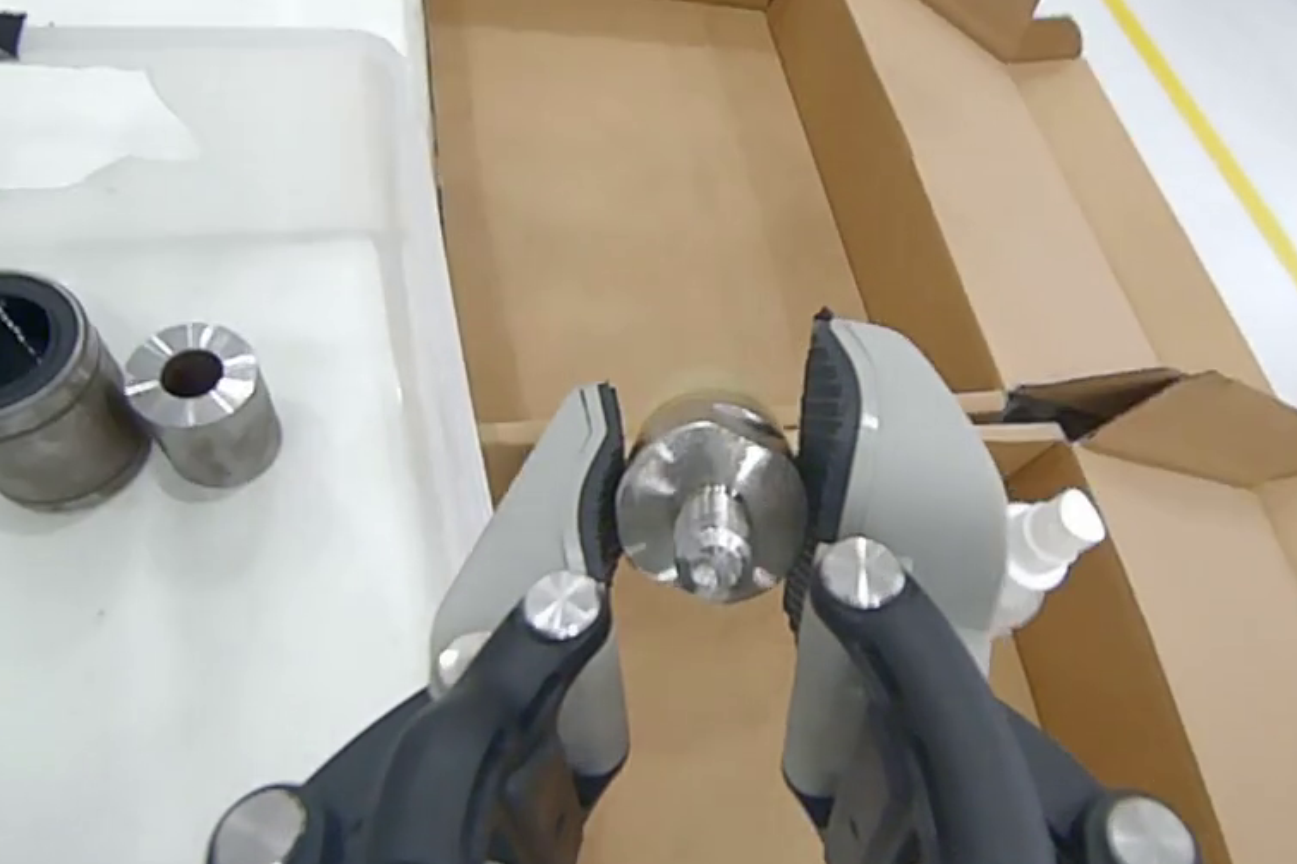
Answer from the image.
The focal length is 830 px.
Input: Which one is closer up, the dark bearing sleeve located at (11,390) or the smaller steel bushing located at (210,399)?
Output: The dark bearing sleeve
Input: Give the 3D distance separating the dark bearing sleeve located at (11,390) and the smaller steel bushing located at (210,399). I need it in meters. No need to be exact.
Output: 0.05 m
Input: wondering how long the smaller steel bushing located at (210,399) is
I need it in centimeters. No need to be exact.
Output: 6 cm
